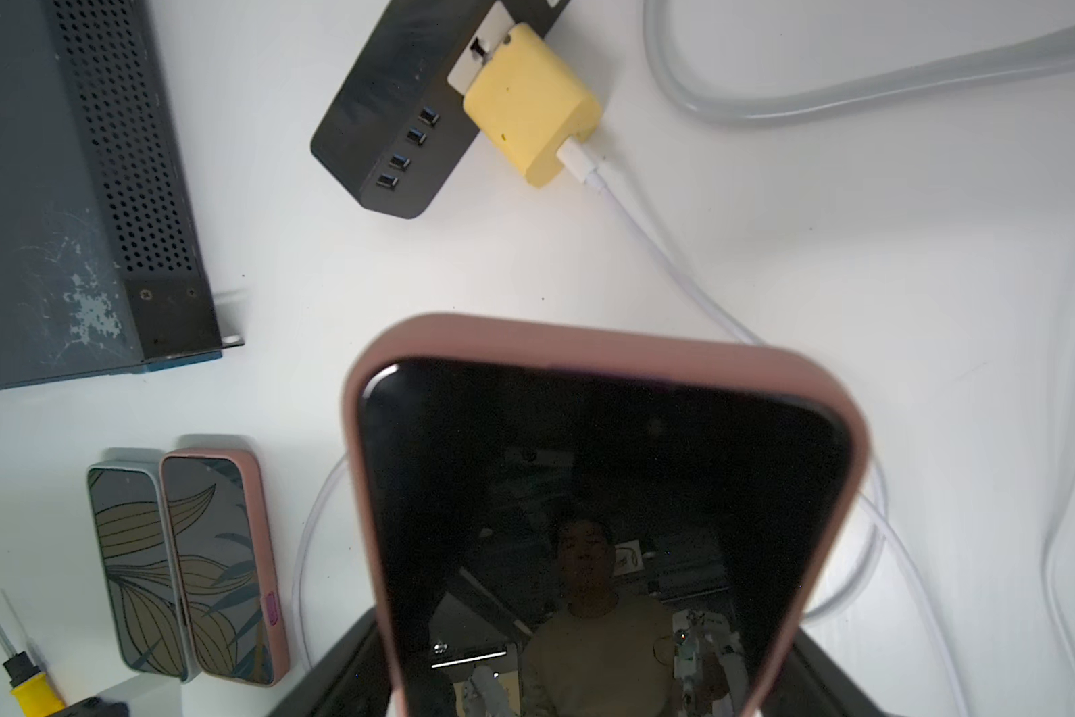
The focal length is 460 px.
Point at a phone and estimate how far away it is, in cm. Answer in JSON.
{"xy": [211, 479], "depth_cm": 28.8}
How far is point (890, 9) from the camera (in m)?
0.174
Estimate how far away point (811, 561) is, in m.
0.073
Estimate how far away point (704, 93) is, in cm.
19.4
